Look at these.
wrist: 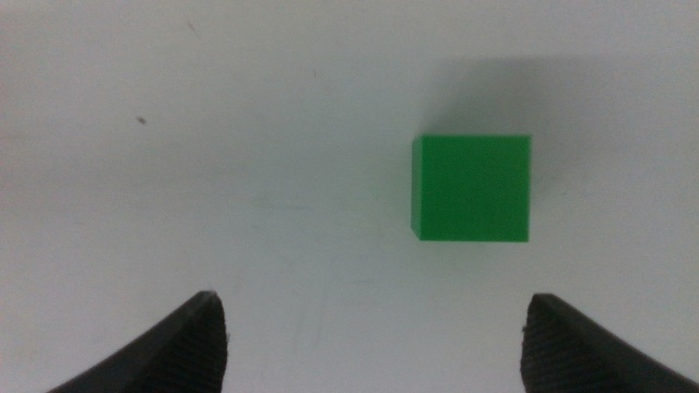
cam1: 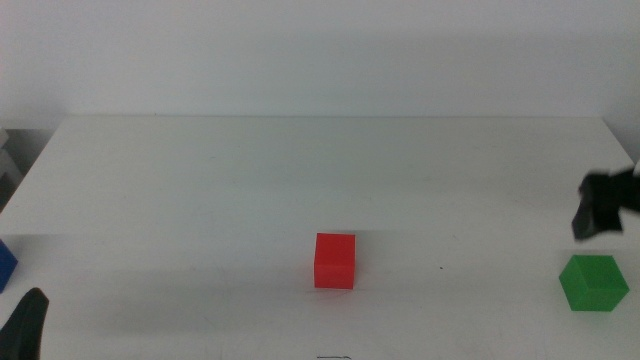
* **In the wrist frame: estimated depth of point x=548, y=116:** 269 millimeters
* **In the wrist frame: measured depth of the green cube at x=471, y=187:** 225 millimeters
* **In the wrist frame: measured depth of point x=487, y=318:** 278 millimeters
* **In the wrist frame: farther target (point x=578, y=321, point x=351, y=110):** point x=351, y=110
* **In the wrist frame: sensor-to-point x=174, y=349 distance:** 88 millimeters
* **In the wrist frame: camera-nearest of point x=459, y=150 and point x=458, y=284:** point x=459, y=150
